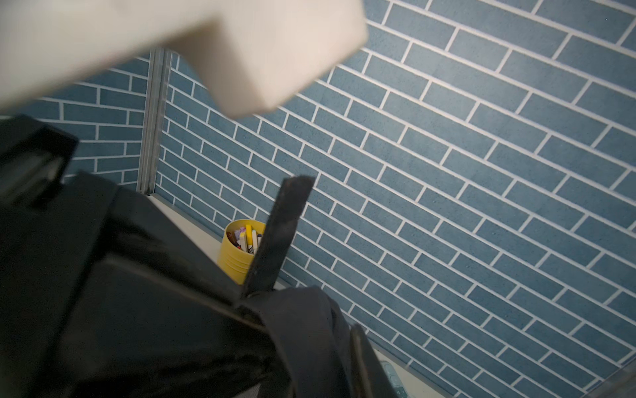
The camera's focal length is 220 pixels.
- Compute the depth of the spot at [523, 270] in camera coordinates. I need it in millimetres. A rough figure will do.
= 449
- Tell me how far it is between the spot at [130, 108] and the spot at [423, 331]. I need it in millimetres. A rough figure will do.
= 920
- The spot at [555, 121] — depth? I need it in millimetres. A rough figure will do.
= 394
- I'd like the distance from the camera to the spot at [423, 331]. I need it in millimetres. A rough figure will do.
= 545
- quick check: the spot at [374, 118] or the spot at [179, 87] closer to cam?
= spot at [374, 118]
